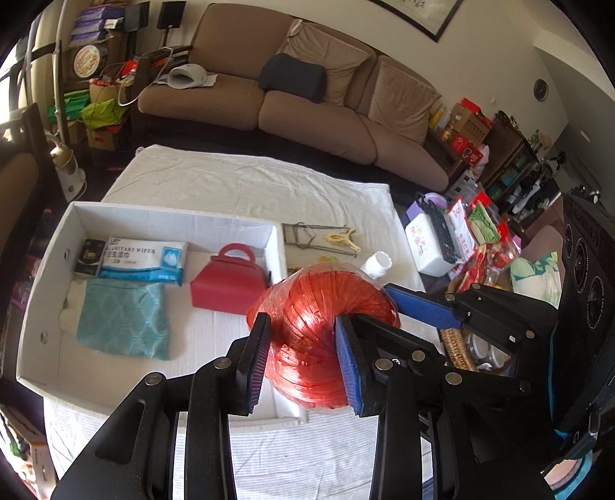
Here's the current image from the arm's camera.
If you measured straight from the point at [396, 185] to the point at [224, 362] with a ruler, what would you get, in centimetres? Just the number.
145
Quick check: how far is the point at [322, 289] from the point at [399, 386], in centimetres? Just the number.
7
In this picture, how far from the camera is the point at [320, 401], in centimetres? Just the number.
12
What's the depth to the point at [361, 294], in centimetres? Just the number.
13
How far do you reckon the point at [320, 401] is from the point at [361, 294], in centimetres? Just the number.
7
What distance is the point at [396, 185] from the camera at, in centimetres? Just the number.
132
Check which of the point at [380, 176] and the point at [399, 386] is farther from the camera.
point at [380, 176]
